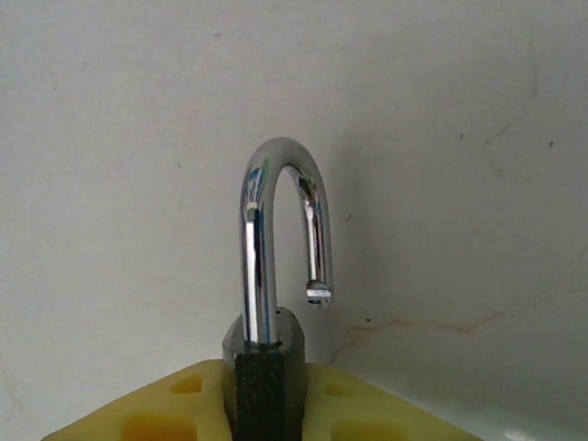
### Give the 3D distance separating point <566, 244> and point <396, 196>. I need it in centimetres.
Around 2.9 cm, point to point.

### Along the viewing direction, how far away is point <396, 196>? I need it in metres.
Looks like 0.095 m.

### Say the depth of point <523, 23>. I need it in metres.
It's 0.083 m away.

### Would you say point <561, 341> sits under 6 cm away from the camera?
nope

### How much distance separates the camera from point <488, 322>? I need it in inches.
It's roughly 3.7 in from the lens.

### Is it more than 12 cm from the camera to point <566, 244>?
nope

